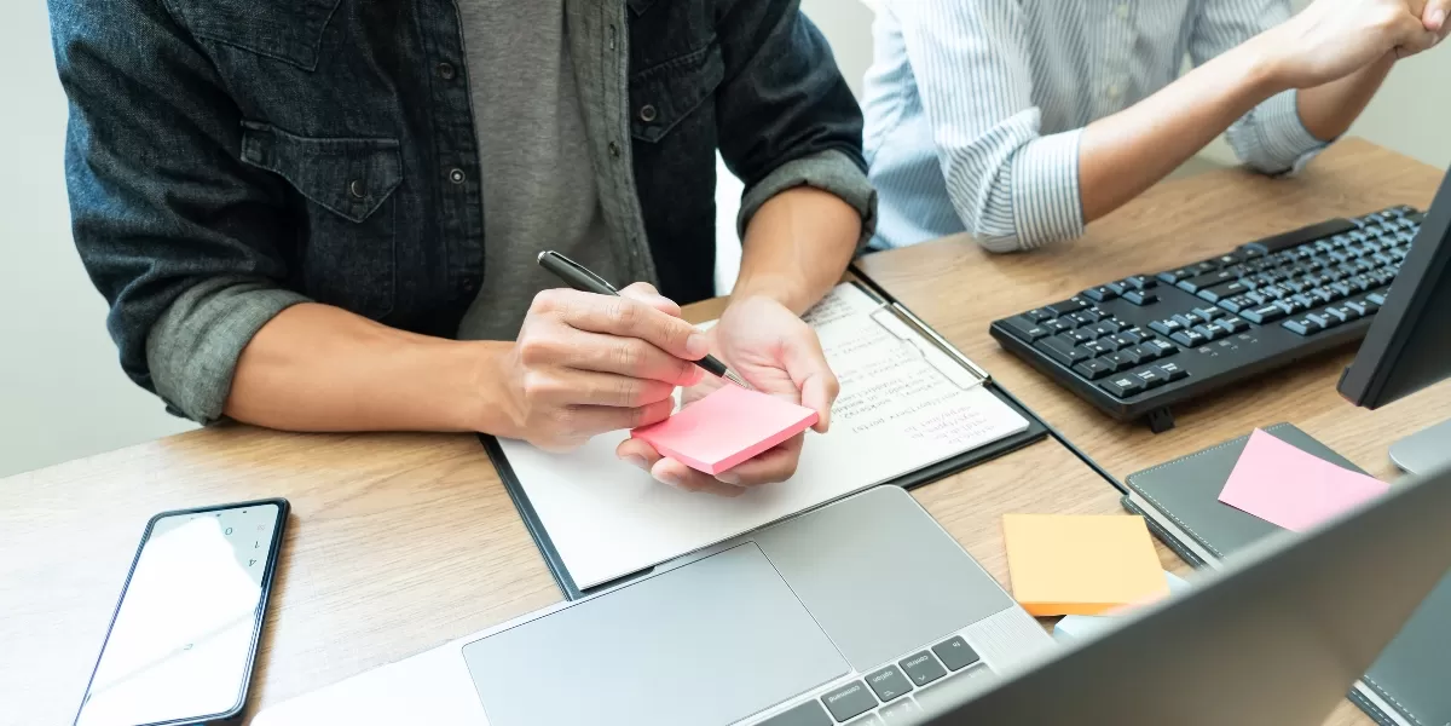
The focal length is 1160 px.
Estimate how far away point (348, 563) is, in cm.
55.0
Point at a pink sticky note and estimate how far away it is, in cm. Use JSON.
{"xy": [726, 428], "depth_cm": 57.0}
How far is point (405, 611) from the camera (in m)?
0.525
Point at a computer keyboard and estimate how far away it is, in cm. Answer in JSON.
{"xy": [1217, 315], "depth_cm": 68.8}
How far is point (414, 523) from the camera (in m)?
0.573
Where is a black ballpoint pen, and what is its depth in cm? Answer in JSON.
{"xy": [603, 288], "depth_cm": 62.8}
